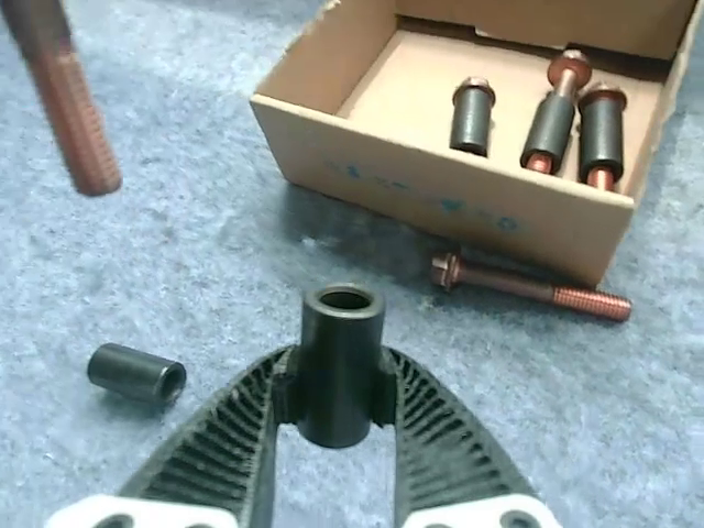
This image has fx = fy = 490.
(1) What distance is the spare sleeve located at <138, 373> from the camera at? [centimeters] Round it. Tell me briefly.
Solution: The distance between the lens and the spare sleeve located at <138, 373> is 19 cm.
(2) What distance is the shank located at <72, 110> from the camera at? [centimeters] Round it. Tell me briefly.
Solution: The distance between the lens and the shank located at <72, 110> is 9 cm.
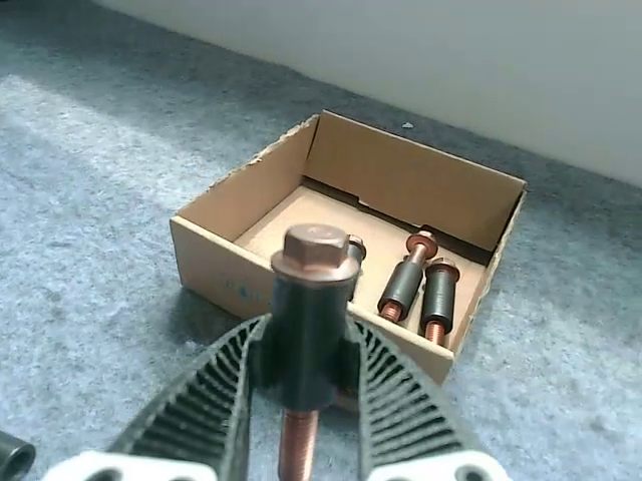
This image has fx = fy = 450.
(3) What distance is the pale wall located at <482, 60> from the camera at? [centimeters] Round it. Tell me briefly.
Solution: The distance between the lens and the pale wall located at <482, 60> is 41 cm.
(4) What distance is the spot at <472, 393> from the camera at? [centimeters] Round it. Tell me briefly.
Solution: The distance between the lens and the spot at <472, 393> is 23 cm.
